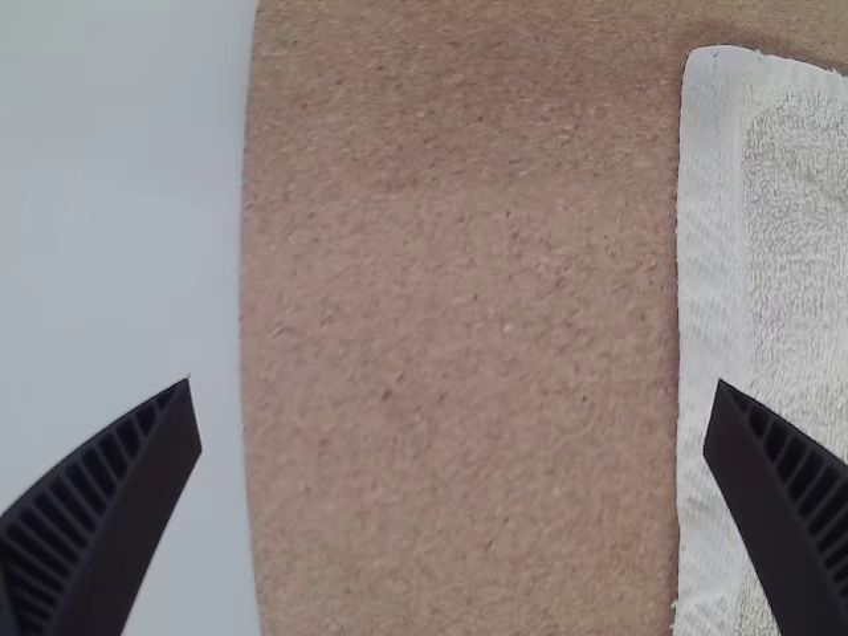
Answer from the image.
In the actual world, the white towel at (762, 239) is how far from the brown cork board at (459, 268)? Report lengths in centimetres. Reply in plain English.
The real-world distance between the white towel at (762, 239) and the brown cork board at (459, 268) is approximately 7.9 centimeters.

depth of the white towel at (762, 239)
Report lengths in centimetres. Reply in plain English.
Looking through the camera, the white towel at (762, 239) is about 17.3 centimeters away.

